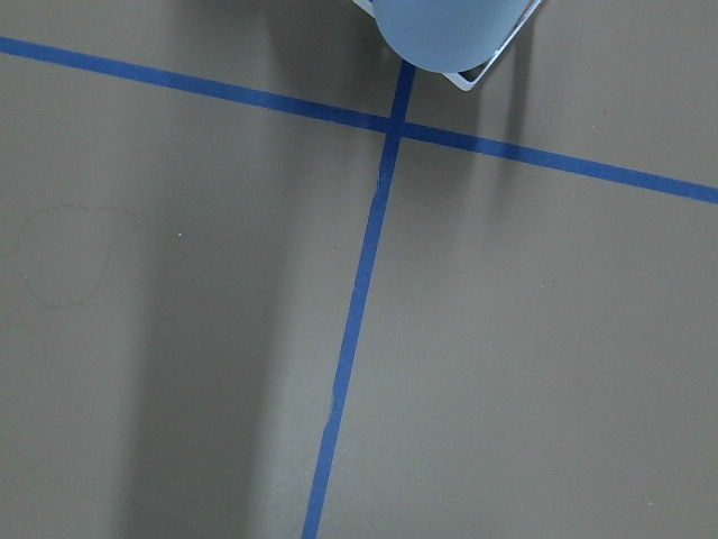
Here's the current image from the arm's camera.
From where this photo was taken, how far away is pixel 310,421, in centimetres?
35cm.
Depth to pixel 681,469, please. Report lengths in centimetres.
36cm.
From the camera, how far is pixel 647,180, in centimetres?
35cm.
Guess how far pixel 637,378 is from the lens. Report lengths in centimetres.
36cm.
Find the distance between pixel 664,273 and the camera. Report lengths in centimetres.
35cm.
What's the depth of pixel 208,139 in this frame, in centimetres?
34cm.
